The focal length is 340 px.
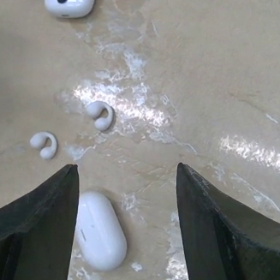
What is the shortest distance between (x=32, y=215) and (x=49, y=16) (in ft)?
1.038

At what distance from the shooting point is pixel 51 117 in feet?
1.093

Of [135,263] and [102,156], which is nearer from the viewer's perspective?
[135,263]

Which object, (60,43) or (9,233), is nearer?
(9,233)

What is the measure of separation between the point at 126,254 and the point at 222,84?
0.167m

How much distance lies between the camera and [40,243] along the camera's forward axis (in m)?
0.085

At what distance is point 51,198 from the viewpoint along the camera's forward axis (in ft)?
0.329

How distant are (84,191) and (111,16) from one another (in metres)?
0.174

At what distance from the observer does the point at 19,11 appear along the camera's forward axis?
0.369 metres

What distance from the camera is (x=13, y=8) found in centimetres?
37.2

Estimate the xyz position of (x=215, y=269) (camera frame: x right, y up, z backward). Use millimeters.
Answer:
(18, -32, -84)

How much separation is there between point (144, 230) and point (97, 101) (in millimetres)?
123

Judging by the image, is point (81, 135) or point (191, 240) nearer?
point (191, 240)

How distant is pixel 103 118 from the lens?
30.7 cm

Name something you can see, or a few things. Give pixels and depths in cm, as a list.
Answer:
- oval white case (101, 230): 27.4 cm

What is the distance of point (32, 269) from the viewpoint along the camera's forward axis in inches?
3.04

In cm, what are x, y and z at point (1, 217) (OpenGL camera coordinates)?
(-3.5, -2.0, -8.5)

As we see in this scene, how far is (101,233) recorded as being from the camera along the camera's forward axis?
27.3 cm
